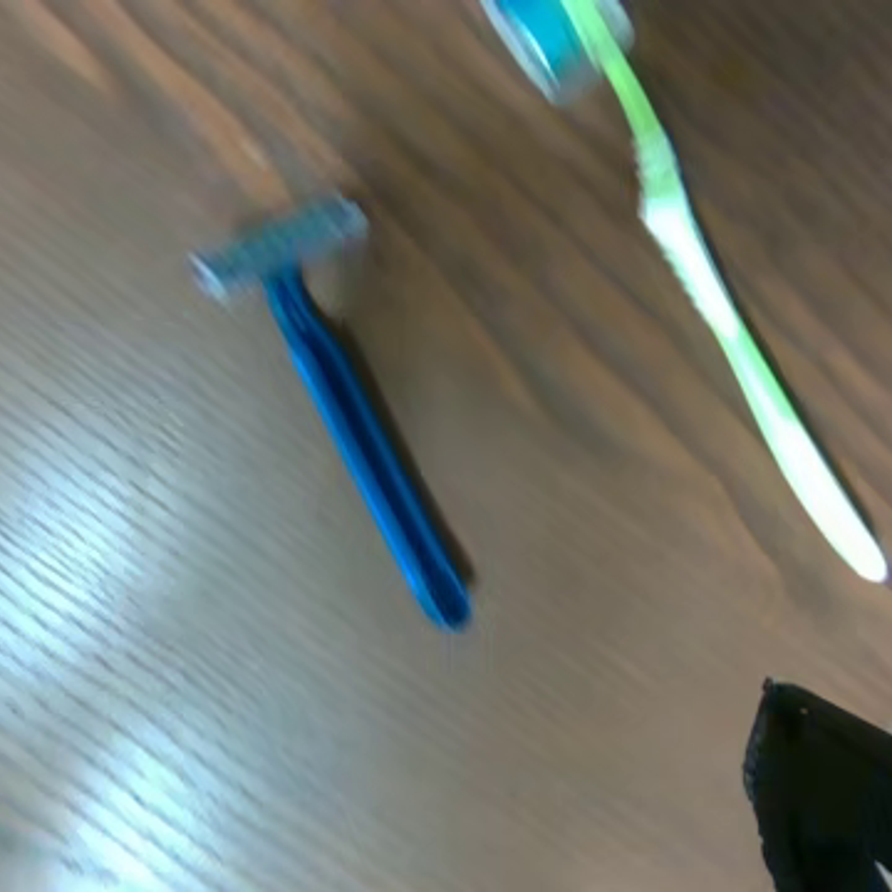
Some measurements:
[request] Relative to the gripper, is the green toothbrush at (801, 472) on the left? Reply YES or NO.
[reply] NO
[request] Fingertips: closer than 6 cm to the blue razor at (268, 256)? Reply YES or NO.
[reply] NO
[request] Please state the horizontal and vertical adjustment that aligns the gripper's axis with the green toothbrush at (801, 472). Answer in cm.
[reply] 12.3 to the right; 2.9 down
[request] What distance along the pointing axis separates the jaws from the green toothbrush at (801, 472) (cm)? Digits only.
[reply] 12.1
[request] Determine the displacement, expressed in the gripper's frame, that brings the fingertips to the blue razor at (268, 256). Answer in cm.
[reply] 2.0 to the left; 2.7 up; 12.9 forward
